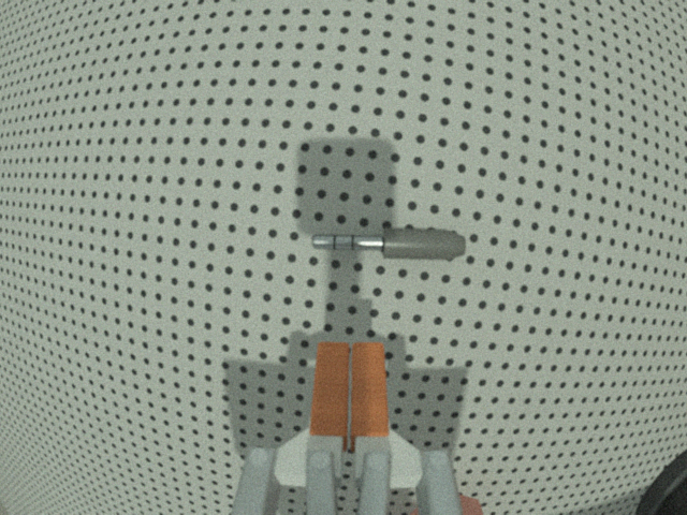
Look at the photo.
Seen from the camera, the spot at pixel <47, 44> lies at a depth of 149 millimeters.
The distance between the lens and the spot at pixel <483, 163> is 145 millimeters.
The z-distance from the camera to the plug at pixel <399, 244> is 139 millimeters.
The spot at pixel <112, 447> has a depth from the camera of 184 millimeters.
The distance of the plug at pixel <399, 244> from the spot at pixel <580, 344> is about 115 millimeters.
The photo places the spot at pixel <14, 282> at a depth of 174 millimeters.
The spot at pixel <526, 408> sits 159 millimeters from the camera.
